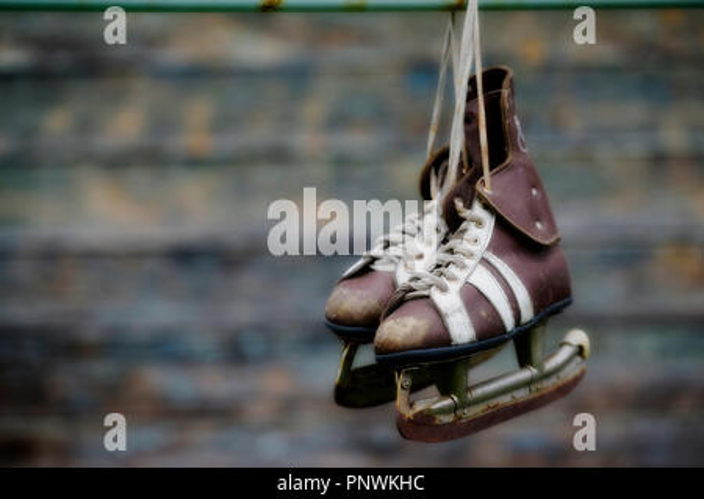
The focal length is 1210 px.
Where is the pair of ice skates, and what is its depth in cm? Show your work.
Location: (463, 287)
Edges: (423, 440), (510, 71)
Span in the image = sqrt((510 - 423)^2 + (440 - 71)^2) = 379 px
True span ≈ 27.0 cm
Depth = focal length * true span / span in the image = 1210 * 27.0 / 379 = 86.2 cm
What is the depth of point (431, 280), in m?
0.826
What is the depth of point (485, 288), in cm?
83.6
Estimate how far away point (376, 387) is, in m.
0.908
